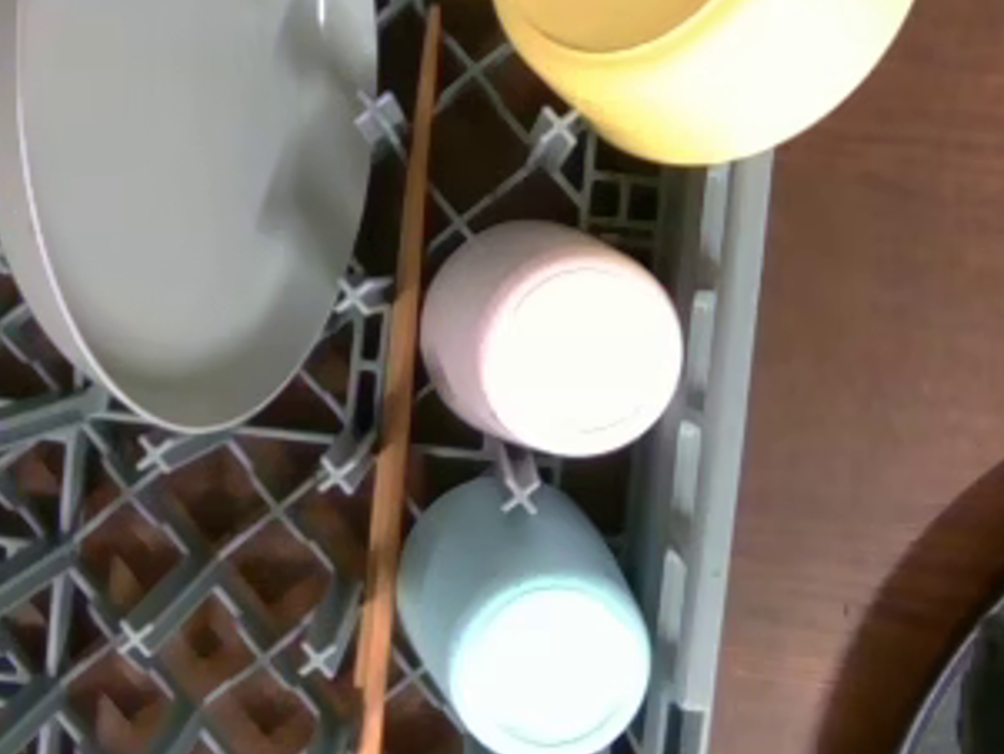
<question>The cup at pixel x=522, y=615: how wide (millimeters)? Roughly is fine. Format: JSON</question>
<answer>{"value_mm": 62}</answer>
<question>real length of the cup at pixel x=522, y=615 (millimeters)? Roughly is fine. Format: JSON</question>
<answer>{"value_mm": 93}</answer>
